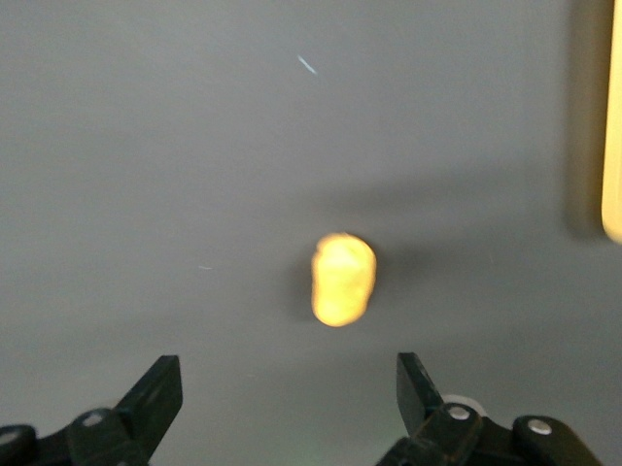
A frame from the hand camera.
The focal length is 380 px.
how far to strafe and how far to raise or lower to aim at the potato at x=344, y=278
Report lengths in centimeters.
Right: 3.8 centimetres / up: 0.9 centimetres

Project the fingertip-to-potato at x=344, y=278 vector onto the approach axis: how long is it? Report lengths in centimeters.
18.3 centimetres

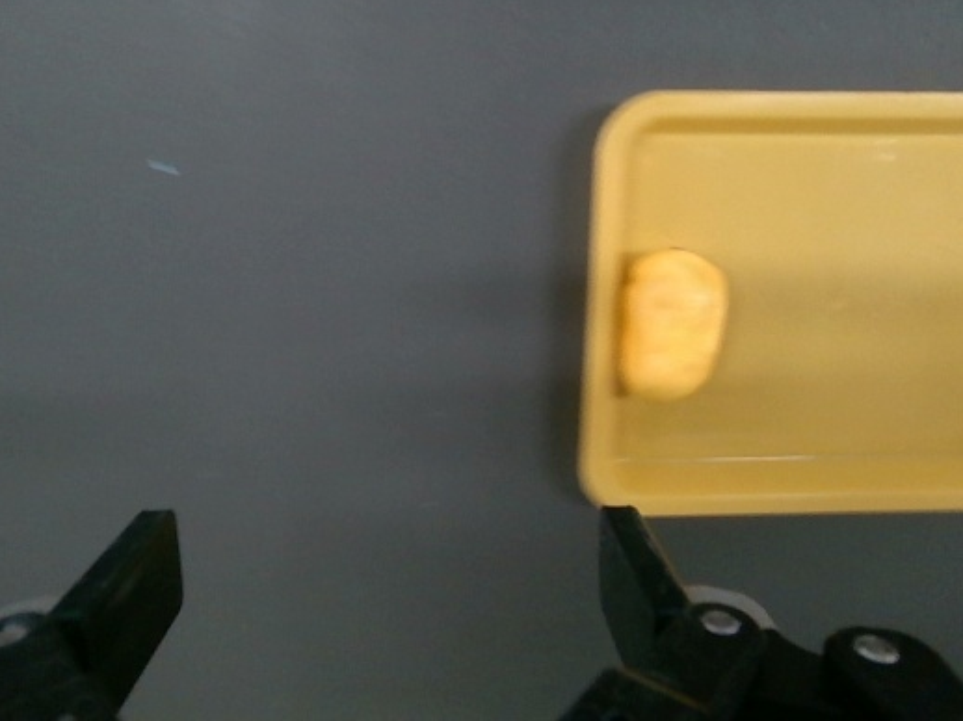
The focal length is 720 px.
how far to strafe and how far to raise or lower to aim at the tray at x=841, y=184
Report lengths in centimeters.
Right: 25.3 centimetres / up: 9.8 centimetres

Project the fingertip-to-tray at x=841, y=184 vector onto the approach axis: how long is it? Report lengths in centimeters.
27.7 centimetres

